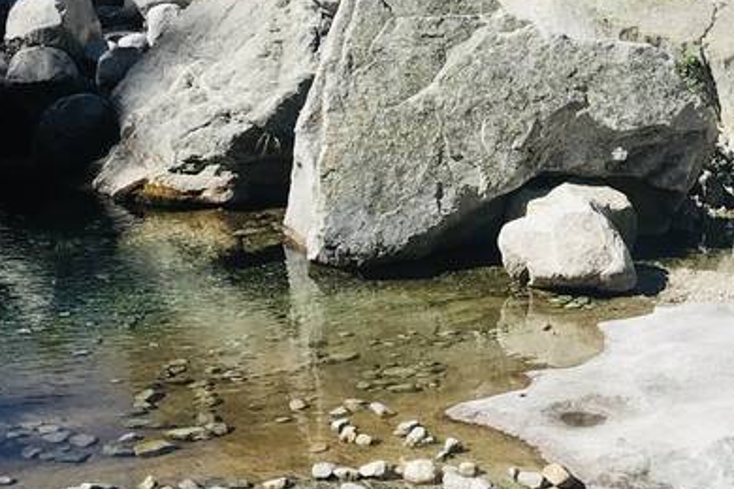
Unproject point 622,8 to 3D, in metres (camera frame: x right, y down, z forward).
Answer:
(2.61, -2.43, 16.31)

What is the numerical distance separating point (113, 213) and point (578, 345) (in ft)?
19.6

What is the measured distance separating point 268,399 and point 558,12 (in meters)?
7.21

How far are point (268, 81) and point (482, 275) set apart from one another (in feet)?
10.8

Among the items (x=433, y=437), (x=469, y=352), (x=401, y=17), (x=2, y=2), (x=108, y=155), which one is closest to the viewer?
(x=433, y=437)

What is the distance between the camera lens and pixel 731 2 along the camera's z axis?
53.0 ft

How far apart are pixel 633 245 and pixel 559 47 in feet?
5.94

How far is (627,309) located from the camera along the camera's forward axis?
482 inches

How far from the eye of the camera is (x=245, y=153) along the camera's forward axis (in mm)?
15407

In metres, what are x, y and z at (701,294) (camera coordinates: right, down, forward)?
(2.59, 0.40, 12.36)

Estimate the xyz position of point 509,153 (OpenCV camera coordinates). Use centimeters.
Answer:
(119, -76, 1345)

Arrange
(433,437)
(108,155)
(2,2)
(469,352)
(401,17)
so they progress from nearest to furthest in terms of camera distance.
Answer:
1. (433,437)
2. (469,352)
3. (401,17)
4. (108,155)
5. (2,2)

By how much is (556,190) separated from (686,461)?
16.3ft

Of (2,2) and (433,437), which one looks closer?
(433,437)

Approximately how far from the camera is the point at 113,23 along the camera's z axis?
793 inches

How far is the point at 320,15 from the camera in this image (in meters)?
15.4

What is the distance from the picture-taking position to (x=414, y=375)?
11.1 metres

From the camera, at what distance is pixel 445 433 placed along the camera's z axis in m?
9.89

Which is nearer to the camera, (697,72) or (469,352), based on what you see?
(469,352)

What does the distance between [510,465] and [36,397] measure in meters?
3.41

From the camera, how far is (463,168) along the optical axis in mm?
13478

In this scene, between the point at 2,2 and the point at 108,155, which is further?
the point at 2,2

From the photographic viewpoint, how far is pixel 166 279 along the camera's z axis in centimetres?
1379
